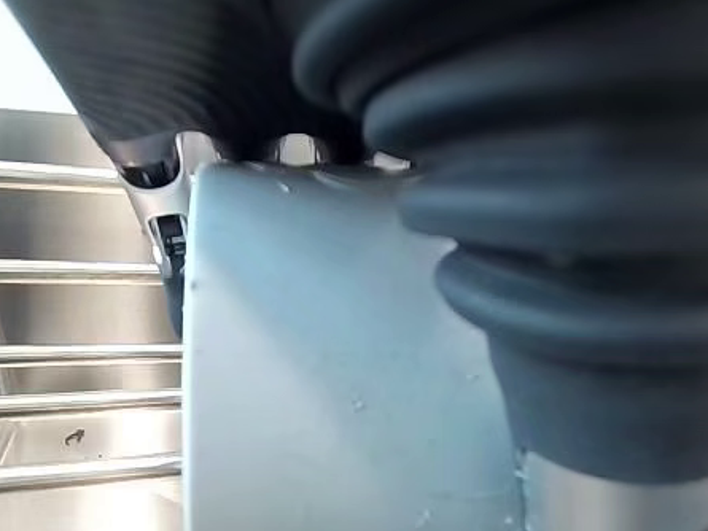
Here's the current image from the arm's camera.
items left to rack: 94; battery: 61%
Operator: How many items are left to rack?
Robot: There are 94 items left to rack.
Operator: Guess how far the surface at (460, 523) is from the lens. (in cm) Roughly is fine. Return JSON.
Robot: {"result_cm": 7}
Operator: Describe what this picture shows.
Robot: A close-up view of dark robotic gripper parts, including a ribbed sleeve, against a smooth pale blue surface, with shiny metal bars over a metallic surface on the left.
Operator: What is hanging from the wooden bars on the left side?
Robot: The bars on the left are shiny metal, not wooden, and nothing is seen hanging from them.
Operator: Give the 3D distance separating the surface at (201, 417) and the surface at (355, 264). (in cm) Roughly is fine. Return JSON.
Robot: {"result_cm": 3}
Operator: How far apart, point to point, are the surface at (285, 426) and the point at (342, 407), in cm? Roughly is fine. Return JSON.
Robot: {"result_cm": 1}
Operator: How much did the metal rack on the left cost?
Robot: Can't tell from the photo.
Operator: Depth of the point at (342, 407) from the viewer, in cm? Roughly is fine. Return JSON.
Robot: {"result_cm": 7}
